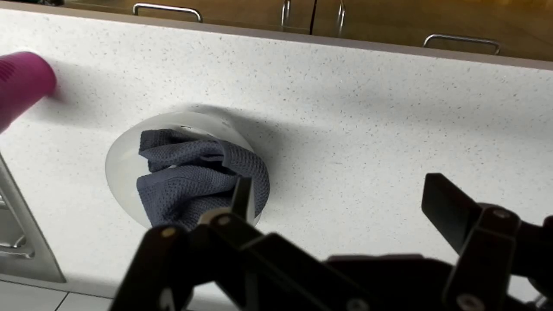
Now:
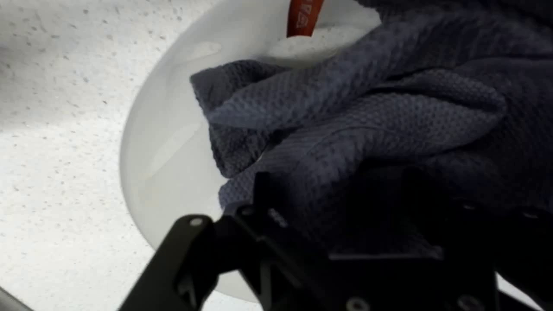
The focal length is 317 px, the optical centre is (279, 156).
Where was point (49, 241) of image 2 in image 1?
[62, 182]
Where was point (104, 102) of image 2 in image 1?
[111, 125]
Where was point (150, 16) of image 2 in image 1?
[138, 101]
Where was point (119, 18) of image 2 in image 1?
[126, 98]
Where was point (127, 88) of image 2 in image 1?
[122, 123]
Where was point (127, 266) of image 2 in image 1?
[98, 208]
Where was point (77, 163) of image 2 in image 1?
[90, 147]
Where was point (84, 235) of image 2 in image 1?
[81, 184]
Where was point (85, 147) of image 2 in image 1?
[96, 141]
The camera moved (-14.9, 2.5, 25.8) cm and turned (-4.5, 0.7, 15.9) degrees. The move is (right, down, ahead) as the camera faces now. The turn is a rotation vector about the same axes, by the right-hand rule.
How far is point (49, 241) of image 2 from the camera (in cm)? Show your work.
Same point in image 1: (62, 182)
Lens distortion: small
Without the rotation = (62, 182) rotated by (4.5, -0.7, -15.9) degrees = (71, 216)
Parallax in y = 216 - 241 = -25 px
Pixels from centre = 216 - 156 = 60 px
Depth = (focal length · move down - pixels from centre · move ahead) / parallax = (317 · 2.5 - 60 · 25.8) / (-25) = (792.5 - 1548) / (-25) = -755.5 / (-25) = 30.2 cm
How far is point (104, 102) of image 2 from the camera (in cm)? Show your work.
Same point in image 1: (111, 125)
Lens distortion: small
Without the rotation = (111, 125) rotated by (4.5, -0.7, -15.9) degrees = (100, 148)
Parallax in y = 148 - 102 = 46 px
Pixels from centre = 148 - 156 = -8 px
Depth = (focal length · move down - pixels from centre · move ahead) / parallax = (317 · 2.5 - (-8) · 25.8) / 46 = (792.5 - (-206.4)) / 46 = 998.9 / 46 = 21.7 cm
